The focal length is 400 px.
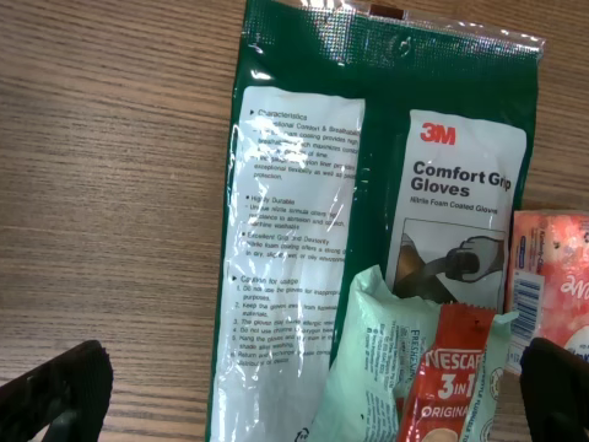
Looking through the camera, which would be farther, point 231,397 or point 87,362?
point 231,397

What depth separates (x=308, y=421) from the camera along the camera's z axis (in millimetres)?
173

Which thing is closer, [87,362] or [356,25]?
[87,362]

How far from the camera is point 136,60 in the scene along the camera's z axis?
0.171 metres

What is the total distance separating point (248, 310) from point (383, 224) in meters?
0.067

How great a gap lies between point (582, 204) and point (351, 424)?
154mm

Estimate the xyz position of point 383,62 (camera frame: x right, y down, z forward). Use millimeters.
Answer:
(39, -70, 172)

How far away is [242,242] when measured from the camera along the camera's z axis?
165 mm

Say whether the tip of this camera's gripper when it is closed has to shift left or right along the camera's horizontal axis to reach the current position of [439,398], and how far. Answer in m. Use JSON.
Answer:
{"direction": "right", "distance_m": 0.043}

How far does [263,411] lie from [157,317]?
61 mm

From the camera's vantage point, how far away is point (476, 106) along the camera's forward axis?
172mm

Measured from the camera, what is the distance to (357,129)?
0.165 metres

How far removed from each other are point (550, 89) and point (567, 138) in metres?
0.025

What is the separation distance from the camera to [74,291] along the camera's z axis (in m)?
0.175

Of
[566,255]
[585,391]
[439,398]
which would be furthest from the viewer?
[566,255]

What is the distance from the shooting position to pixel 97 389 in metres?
0.090

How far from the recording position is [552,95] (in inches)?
7.25

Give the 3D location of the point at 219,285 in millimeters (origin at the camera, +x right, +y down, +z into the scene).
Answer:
(-31, 27, 169)

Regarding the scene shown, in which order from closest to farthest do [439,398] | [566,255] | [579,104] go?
[439,398], [566,255], [579,104]

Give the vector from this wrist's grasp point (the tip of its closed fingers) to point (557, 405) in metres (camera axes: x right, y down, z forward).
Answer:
(0.049, 0.004, -0.018)

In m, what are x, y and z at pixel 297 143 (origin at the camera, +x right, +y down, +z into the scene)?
(0.002, -0.032, 0.164)

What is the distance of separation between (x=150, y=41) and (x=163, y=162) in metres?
0.051

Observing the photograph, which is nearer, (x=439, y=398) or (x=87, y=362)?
(x=87, y=362)

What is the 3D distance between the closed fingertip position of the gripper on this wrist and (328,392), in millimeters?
83

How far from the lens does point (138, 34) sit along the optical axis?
0.170 meters

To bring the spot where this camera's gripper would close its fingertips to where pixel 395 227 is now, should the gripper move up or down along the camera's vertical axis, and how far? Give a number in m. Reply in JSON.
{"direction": "up", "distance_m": 0.031}

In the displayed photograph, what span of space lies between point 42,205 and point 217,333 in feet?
0.298
